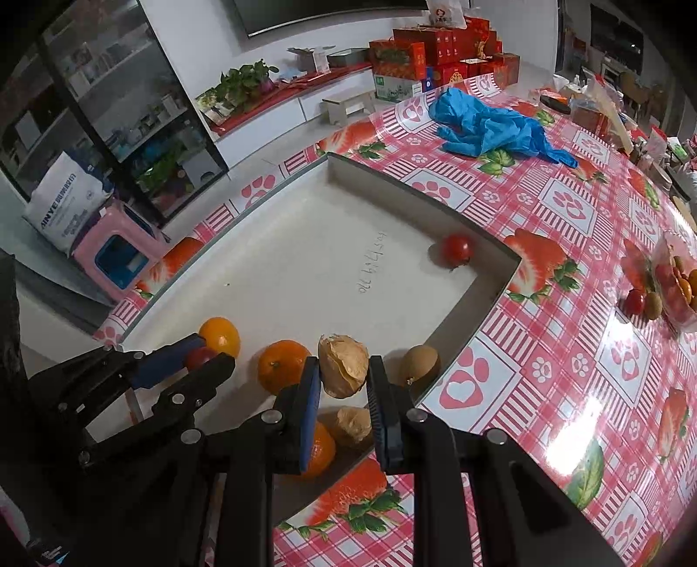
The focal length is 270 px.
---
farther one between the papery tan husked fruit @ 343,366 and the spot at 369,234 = spot at 369,234
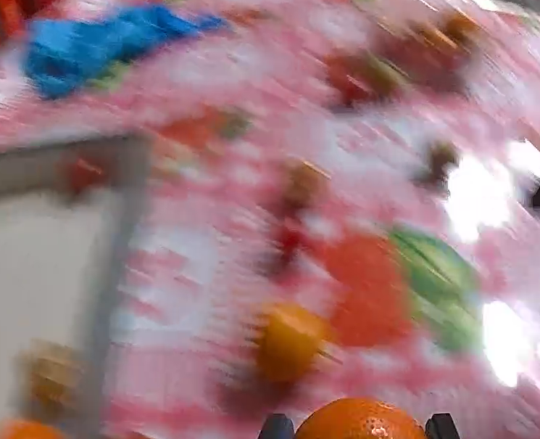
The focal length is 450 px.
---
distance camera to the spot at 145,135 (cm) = 26.2
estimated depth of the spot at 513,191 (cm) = 26.9
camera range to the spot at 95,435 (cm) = 15.1
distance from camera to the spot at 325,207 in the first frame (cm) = 25.2
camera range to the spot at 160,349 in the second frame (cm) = 19.9
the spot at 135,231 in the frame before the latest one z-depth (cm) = 81.6
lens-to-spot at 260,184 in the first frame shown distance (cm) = 24.8
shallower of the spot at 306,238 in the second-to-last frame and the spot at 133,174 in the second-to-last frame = spot at 306,238 in the second-to-last frame
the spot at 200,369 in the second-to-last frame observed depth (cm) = 13.2
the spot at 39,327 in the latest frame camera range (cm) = 20.7
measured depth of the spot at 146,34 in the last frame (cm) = 42.7
